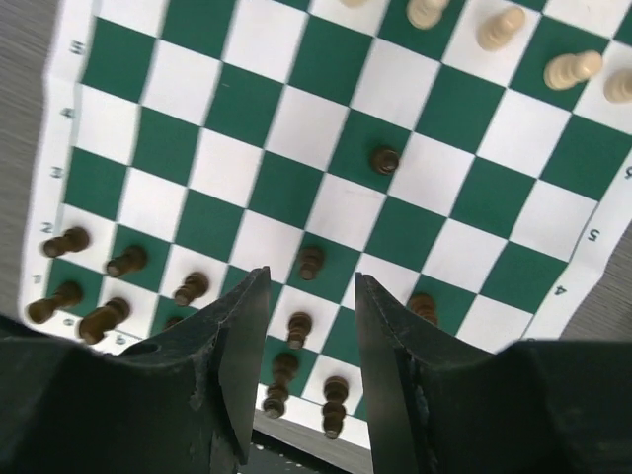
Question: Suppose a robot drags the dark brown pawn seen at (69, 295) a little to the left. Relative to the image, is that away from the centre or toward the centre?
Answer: away from the centre

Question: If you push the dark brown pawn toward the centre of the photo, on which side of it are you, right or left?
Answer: left

